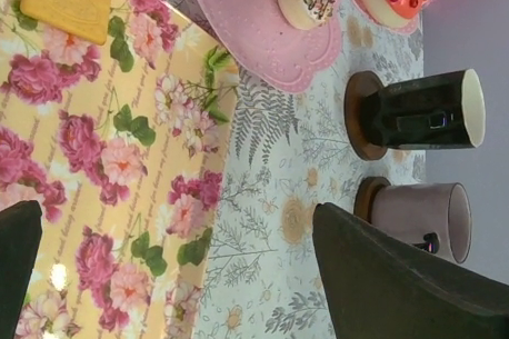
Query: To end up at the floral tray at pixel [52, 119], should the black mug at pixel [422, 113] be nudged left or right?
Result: left
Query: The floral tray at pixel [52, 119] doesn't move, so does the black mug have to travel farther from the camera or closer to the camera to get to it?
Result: closer
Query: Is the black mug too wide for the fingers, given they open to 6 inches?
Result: nope
